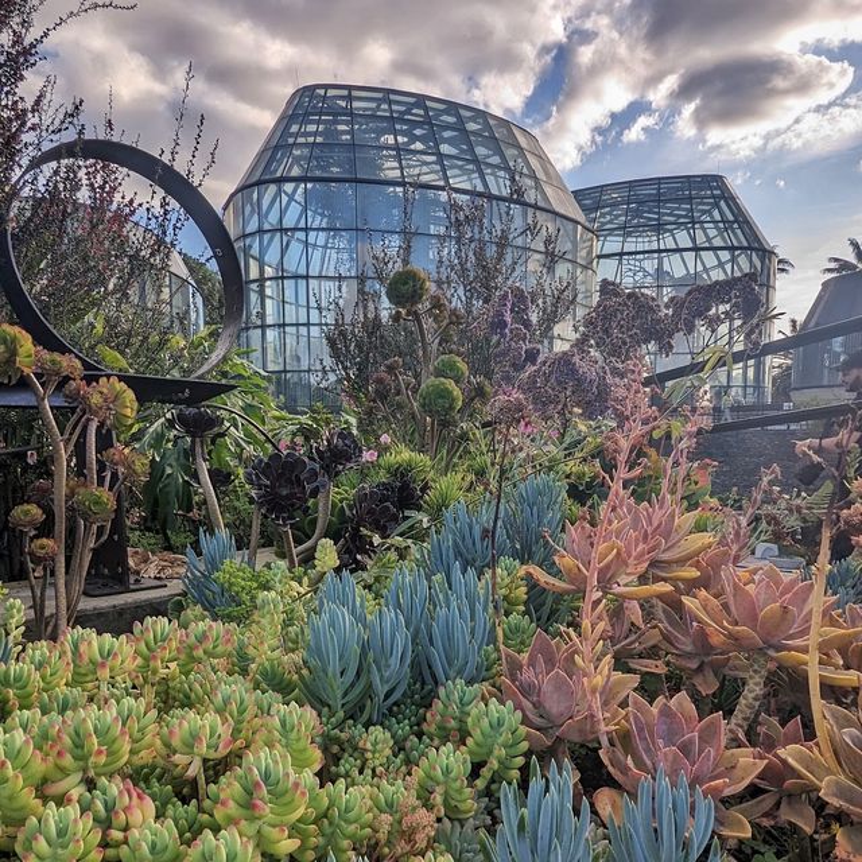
depth of the black aeonium rosette at pixel column 284, row 485 Answer: About 2.09 m.
Is the black aeonium rosette at pixel column 284, row 485's width under 0.08 m? Answer: No.
